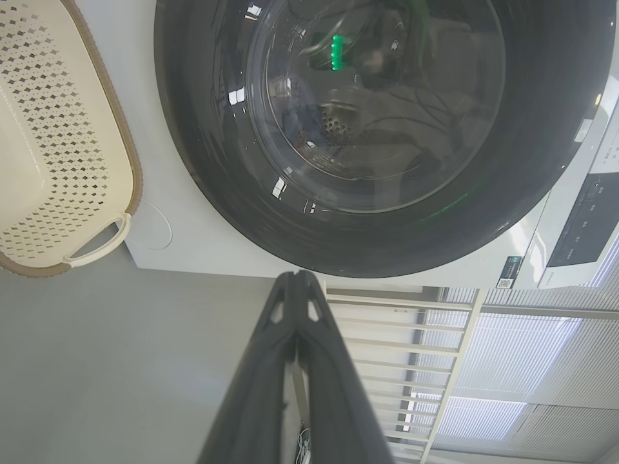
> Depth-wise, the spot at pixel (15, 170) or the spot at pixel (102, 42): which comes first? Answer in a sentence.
The spot at pixel (102, 42) is nearer the lens.
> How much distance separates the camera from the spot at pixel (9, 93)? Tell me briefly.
About 346 millimeters.
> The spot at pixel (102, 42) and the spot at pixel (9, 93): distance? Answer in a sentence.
That's roughly 133 millimeters.
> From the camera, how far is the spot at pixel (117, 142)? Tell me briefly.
394 millimeters or so.
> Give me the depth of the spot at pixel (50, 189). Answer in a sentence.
It's 397 millimeters away.
